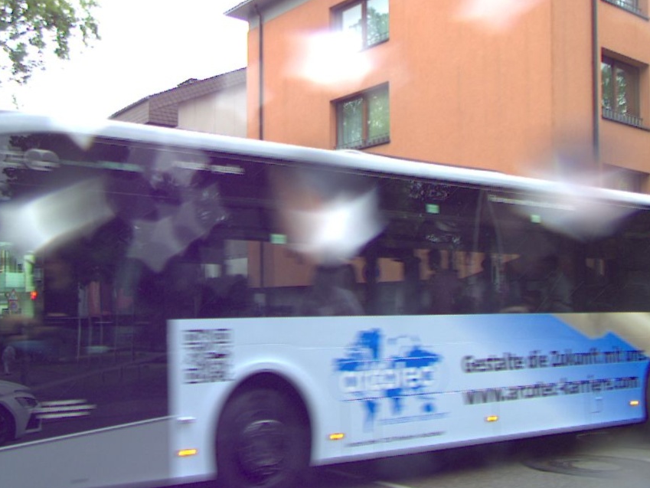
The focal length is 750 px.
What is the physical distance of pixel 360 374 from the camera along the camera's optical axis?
6.80 meters

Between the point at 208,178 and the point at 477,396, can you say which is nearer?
the point at 208,178

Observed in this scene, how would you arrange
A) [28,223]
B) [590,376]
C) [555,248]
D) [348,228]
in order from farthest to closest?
[555,248] → [590,376] → [348,228] → [28,223]

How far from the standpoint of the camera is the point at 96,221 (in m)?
7.51

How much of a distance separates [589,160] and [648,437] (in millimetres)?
10949

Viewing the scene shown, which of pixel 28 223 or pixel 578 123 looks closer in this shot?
pixel 28 223

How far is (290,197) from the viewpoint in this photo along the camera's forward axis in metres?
6.72

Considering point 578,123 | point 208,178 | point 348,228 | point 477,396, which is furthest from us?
point 578,123

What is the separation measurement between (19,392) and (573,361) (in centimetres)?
621

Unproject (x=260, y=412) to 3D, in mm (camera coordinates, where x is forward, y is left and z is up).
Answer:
(5943, 520, -1287)

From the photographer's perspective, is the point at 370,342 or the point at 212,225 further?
the point at 212,225

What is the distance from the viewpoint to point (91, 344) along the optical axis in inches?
215

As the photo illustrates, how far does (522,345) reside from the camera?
820 centimetres

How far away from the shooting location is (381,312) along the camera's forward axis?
23.1 ft

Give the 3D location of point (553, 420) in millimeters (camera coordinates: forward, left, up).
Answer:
(8509, -2389, -1829)

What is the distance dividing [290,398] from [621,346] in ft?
15.6

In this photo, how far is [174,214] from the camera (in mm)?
6017

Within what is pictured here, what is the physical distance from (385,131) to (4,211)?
17646 millimetres

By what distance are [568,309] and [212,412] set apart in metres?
4.74

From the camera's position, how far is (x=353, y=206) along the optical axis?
7.02 metres

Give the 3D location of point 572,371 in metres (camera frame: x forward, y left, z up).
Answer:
(8.81, -2.66, -1.36)

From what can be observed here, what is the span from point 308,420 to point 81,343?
2109 millimetres

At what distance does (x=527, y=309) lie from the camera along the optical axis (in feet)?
27.7
